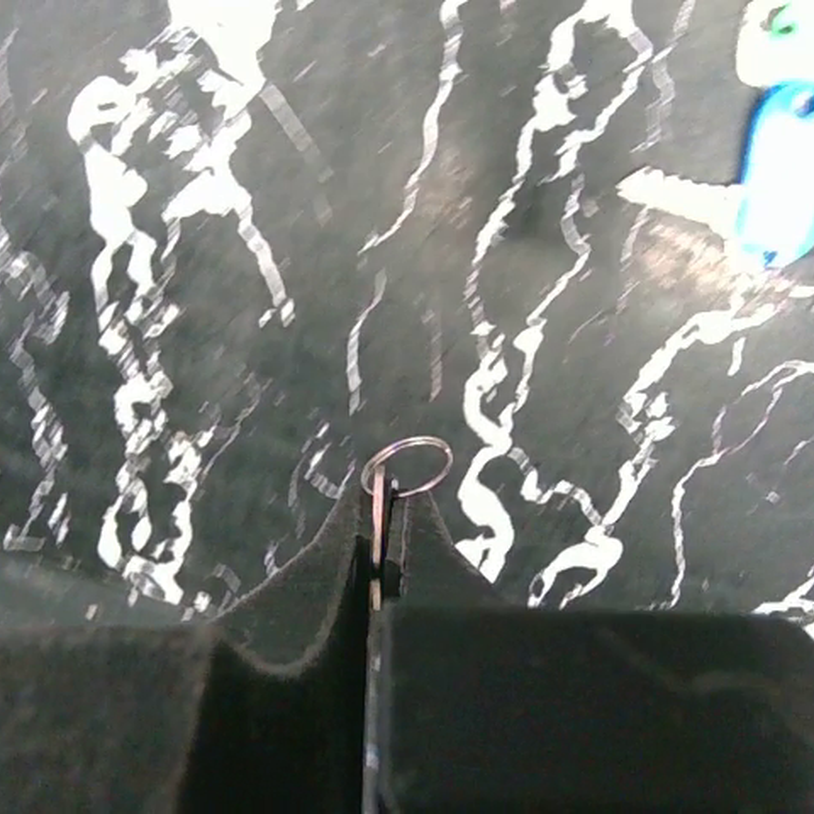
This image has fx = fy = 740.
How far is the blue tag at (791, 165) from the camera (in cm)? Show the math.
Real size ~ 4.8 cm
Endpoints: (768, 266), (810, 85)
Size in the image = sqrt((810 - 768)**2 + (266 - 85)**2) = 186 px
Distance from the camera = focal length * real size / size in the image = 740 * 4.8 / 186 = 19.1 cm
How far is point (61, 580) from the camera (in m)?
0.343
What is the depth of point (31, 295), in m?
0.260
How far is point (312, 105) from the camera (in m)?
0.208
